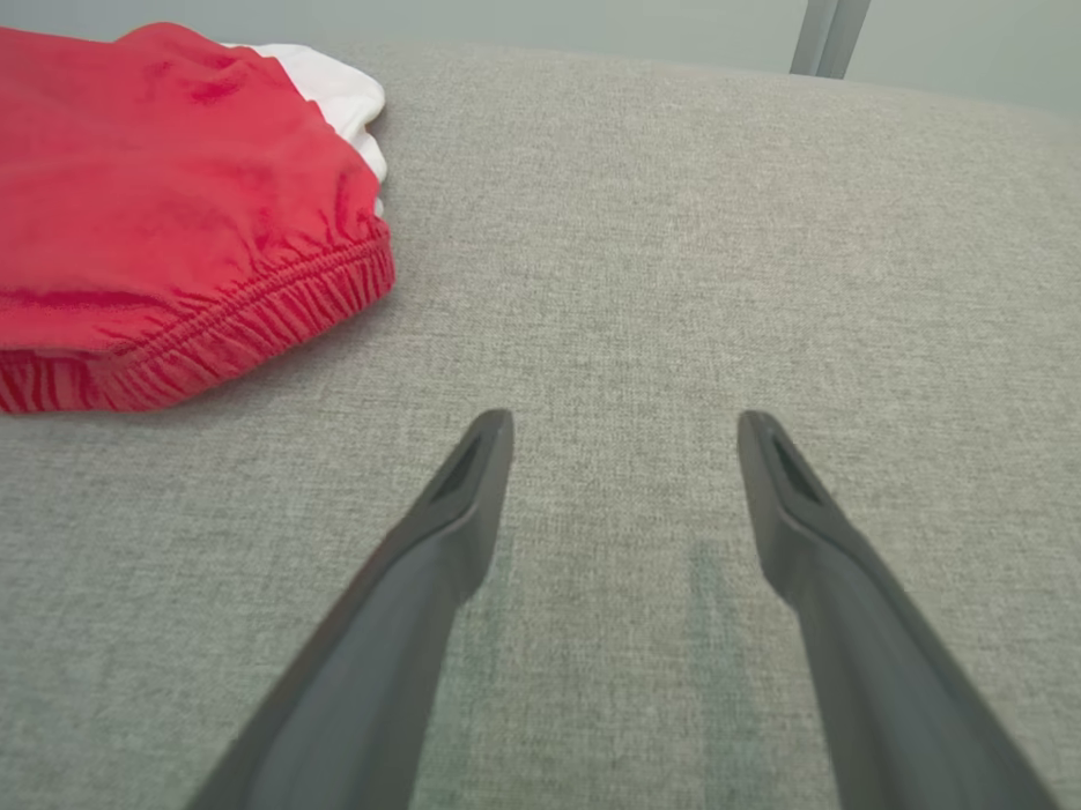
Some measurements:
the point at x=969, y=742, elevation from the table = 0.065 meters.
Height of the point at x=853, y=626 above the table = 0.058 meters.
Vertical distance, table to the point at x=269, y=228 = 0.031 meters.
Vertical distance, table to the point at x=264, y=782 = 0.059 meters.
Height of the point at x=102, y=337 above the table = 0.031 meters.
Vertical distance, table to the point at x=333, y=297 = 0.018 meters.
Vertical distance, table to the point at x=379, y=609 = 0.054 meters.
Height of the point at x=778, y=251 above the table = 0.000 meters.
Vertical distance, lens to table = 0.125 meters.
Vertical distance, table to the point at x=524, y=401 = 0.000 meters.
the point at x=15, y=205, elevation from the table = 0.038 meters.
